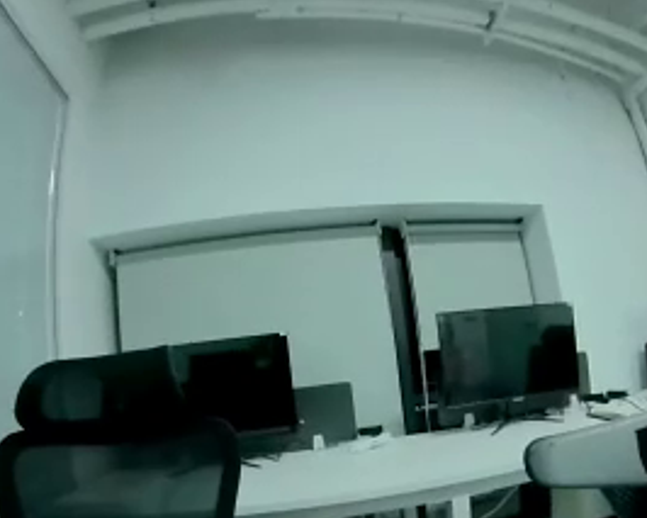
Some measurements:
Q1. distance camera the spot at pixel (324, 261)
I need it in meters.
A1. That's 1.873 meters.

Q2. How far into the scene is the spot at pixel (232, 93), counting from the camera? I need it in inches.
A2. The camera is 78.3 inches from the spot at pixel (232, 93).

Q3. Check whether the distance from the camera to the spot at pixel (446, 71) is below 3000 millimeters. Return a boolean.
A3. True

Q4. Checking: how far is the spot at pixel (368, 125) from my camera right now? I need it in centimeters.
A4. Close to 198.4 centimeters.

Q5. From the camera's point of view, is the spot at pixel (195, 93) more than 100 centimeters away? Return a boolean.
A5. True

